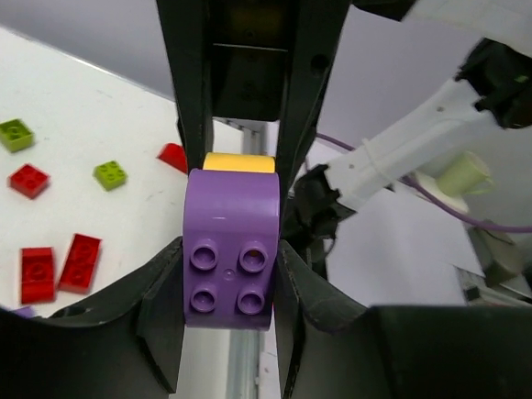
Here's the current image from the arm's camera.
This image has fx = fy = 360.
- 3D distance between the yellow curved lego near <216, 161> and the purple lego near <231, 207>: 0.04 m
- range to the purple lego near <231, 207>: 0.12 m
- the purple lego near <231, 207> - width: 0.03 m
